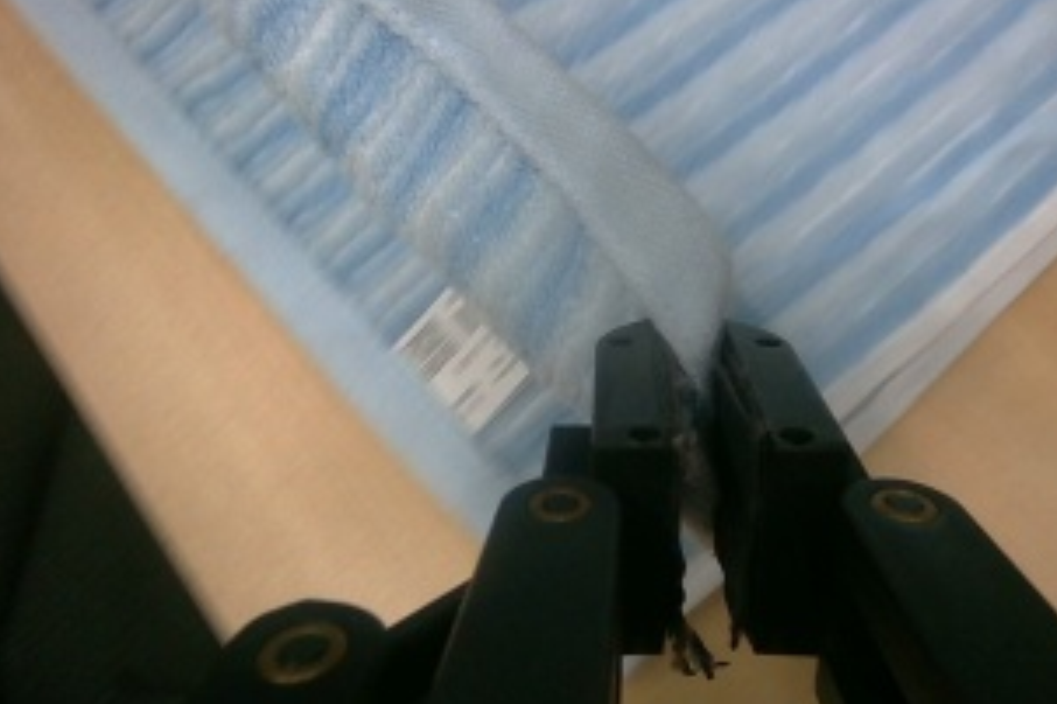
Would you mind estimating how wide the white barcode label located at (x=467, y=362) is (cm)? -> 1.7 centimetres
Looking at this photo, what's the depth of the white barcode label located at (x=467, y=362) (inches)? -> 5.9 inches
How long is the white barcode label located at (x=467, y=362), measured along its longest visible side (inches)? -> 1.0 inches
